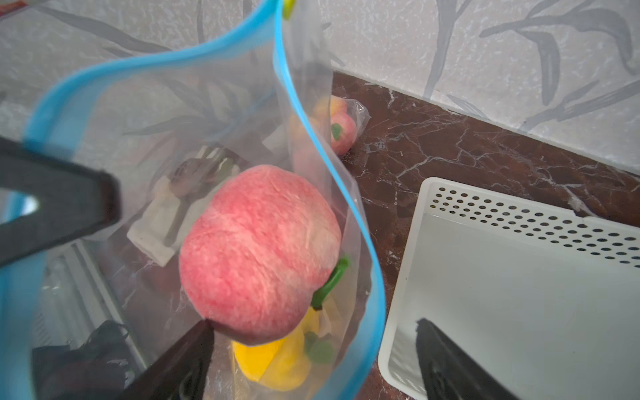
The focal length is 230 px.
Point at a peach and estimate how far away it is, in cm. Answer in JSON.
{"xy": [261, 246], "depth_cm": 9.3}
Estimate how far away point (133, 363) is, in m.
0.35
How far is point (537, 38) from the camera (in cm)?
36.9
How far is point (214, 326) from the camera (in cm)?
9.3
